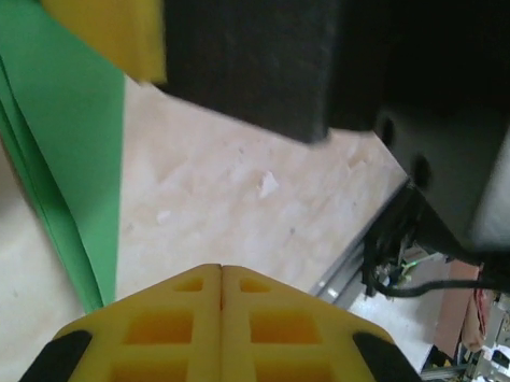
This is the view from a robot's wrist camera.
Along the gripper's pointing direction, how far is the fingertip plane from the paper at (54, 96) (mm)? about 26 mm
Up or down in my own frame, to aim at the paper at (54, 96)? up
Horizontally speaking, is the paper at (54, 96) right of the tool tip? no
